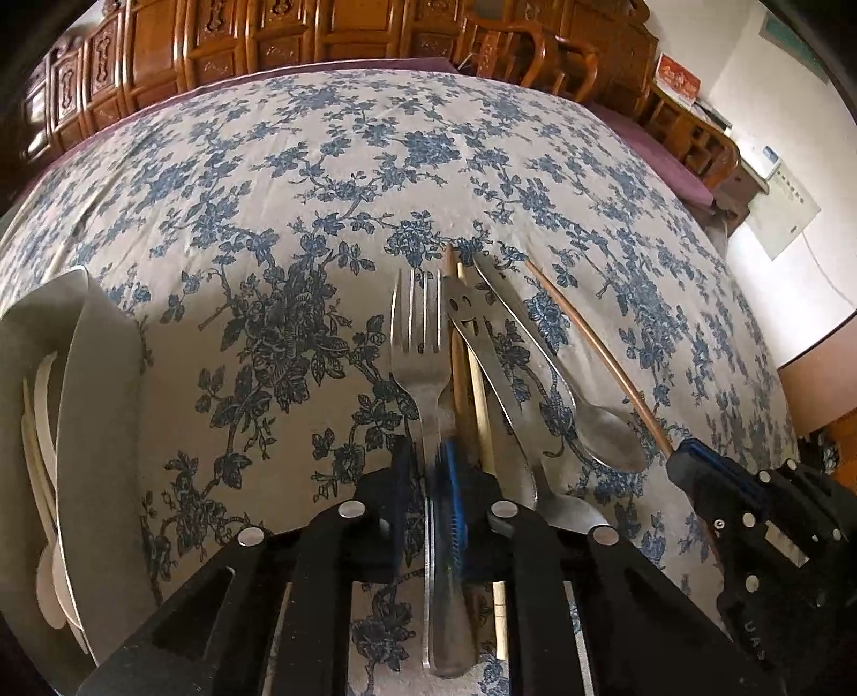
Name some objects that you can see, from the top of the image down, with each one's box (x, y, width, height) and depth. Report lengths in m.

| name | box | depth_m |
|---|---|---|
| purple seat cushion | [586, 103, 127, 106] | 0.694 |
| wooden chopstick | [444, 245, 35, 221] | 0.137 |
| silver metal spoon | [474, 256, 174, 217] | 0.144 |
| silver metal spoon | [443, 276, 165, 258] | 0.126 |

